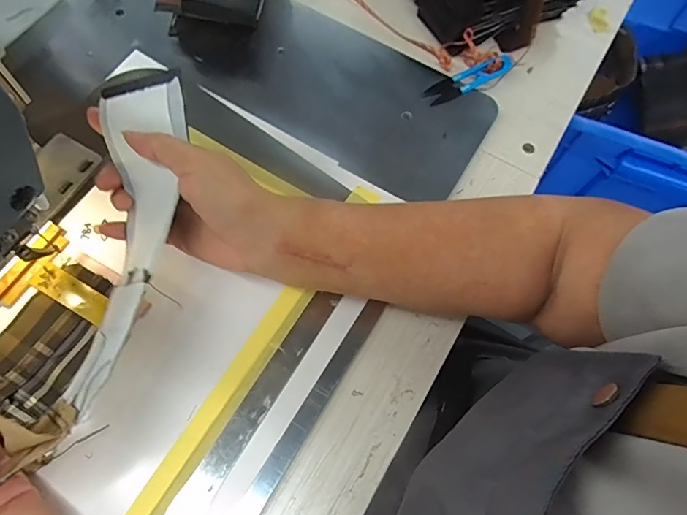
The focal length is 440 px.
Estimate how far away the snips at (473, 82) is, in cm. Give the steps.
Endpoints: (423, 97), (512, 58)
True span ~ 10.0 cm
Span in pixels = sqrt((512 - 423)**2 + (97 - 58)**2) = 97 px
Depth = focal length * true span / span in pixels = 440 * 10.0 / 97 = 45.4 cm
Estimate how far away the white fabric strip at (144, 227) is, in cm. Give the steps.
Endpoints: (131, 70), (89, 406)
True span ~ 23.0 cm
Span in pixels = sqrt((131 - 89)**2 + (406 - 70)**2) = 339 px
Depth = focal length * true span / span in pixels = 440 * 23.0 / 339 = 29.9 cm
